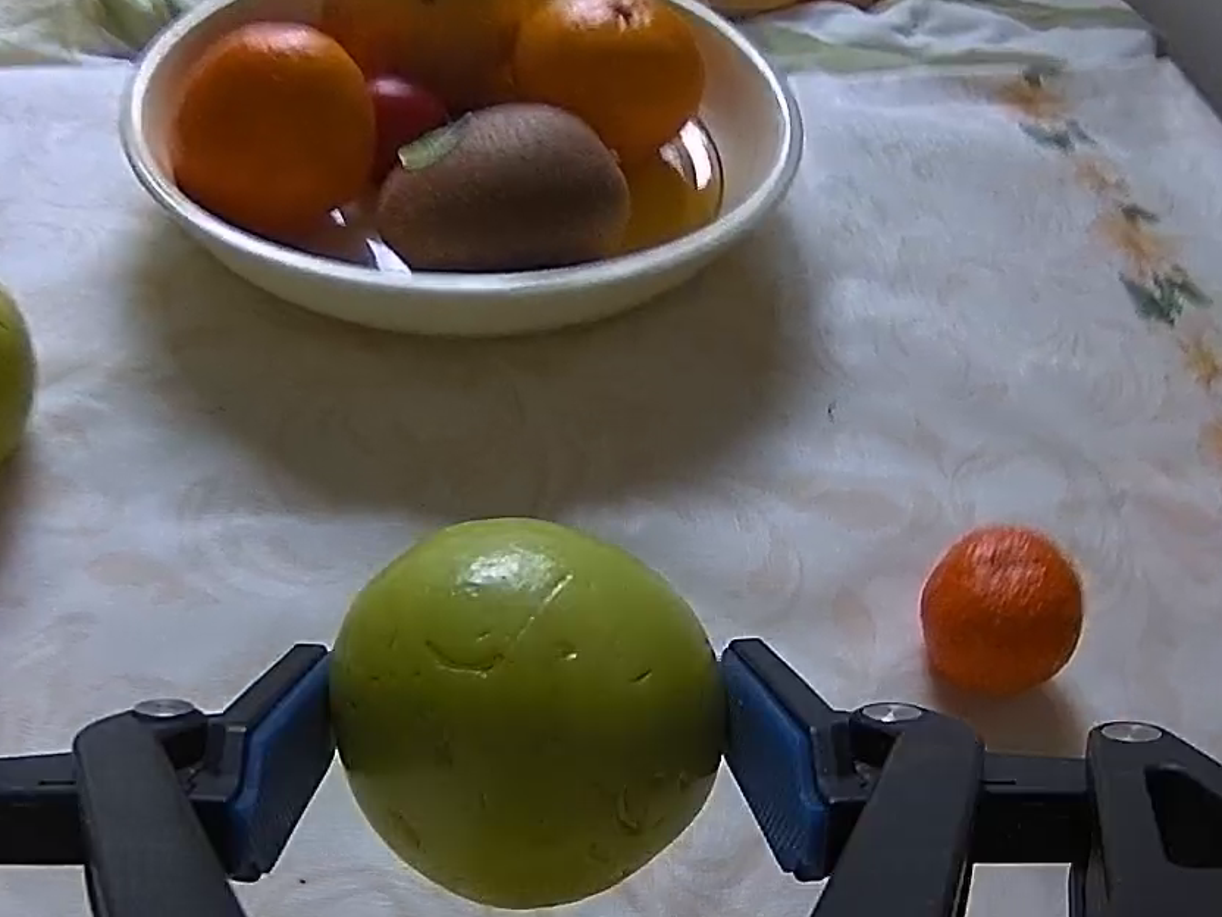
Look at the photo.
Between the green apple and the loose mandarin, the tinier object in reality is the loose mandarin.
Horizontal move in the image needed to bring the kiwi to the cream bowl at (758,127): right.
toward the cream bowl at (758,127), the camera-relative depth direction for the green apple: farther
Considering only the image's vertical axis, the way the cream bowl at (758,127) lies from the green apple is up.
Along the image's vertical axis, the cream bowl at (758,127) is displaced from the loose mandarin in this direction: up.
For the kiwi versus the green apple in the camera frame, the vertical direction is up.
the green apple is the destination; in depth from the camera, the kiwi goes closer
